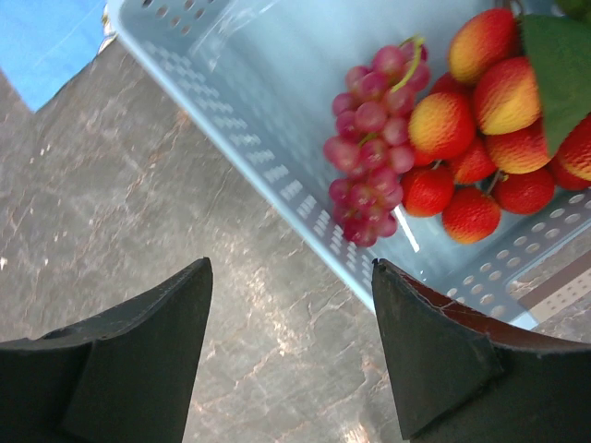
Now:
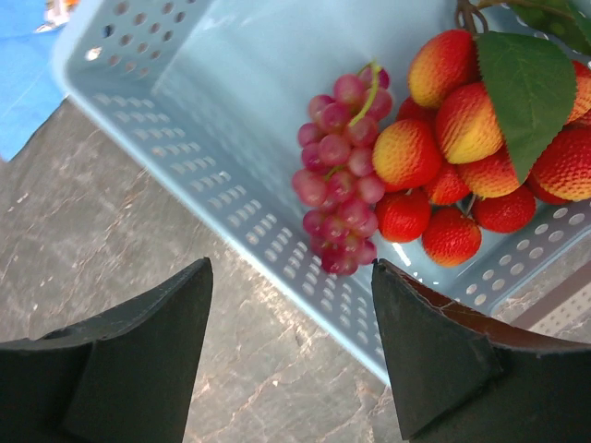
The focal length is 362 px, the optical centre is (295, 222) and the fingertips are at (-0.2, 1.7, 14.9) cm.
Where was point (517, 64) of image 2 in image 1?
[558, 41]
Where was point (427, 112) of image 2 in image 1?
[463, 87]
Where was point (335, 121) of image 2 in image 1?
[374, 89]
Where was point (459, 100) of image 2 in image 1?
[501, 71]
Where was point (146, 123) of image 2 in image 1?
[186, 78]
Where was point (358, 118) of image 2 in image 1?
[398, 87]
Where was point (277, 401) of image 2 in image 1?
[282, 371]
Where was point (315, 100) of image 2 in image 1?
[353, 70]
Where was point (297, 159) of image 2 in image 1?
[330, 126]
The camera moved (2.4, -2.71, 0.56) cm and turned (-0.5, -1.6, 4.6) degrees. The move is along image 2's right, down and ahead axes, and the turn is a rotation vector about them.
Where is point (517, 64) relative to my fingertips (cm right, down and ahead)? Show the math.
In image 1: (558, 41)
Lens distortion: small
Without the rotation = (558, 41) rotated by (0.5, 1.6, -4.6) degrees = (559, 12)
Parallax in y = 12 - 64 = -52 px
Pixels from centre = 12 - 222 = -210 px
Depth = (focal length · move down - pixels from centre · move ahead) / parallax = (362 · (-2.71) - (-210) · 0.56) / (-52) = (-981.02 - (-117.6)) / (-52) = -863.42 / (-52) = 16.6 cm
Right of the camera ≈ 10.3 cm
Down from the camera ≈ -7.4 cm
Offset = (right, down, depth) - fingertips = (10.3, -7.4, 16.6) - (-0.2, 1.7, 14.9) = (10.5, -9.1, 1.7) cm
If I closed now, would that point be between the fingertips? no
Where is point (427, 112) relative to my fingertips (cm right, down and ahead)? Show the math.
In image 1: (463, 87)
Lens distortion: small
Without the rotation = (463, 87) rotated by (0.5, 1.6, -4.6) degrees = (464, 68)
Parallax in y = 68 - 112 = -44 px
Pixels from centre = 68 - 222 = -154 px
Depth = (focal length · move down - pixels from centre · move ahead) / parallax = (362 · (-2.71) - (-154) · 0.56) / (-44) = (-981.02 - (-86.24)) / (-44) = -894.78 / (-44) = 20.3 cm
Right of the camera ≈ 7.5 cm
Down from the camera ≈ -6.3 cm
Offset = (right, down, depth) - fingertips = (7.5, -6.3, 20.3) - (-0.2, 1.7, 14.9) = (7.7, -8.0, 5.4) cm
If I closed now, would that point be between the fingertips? no
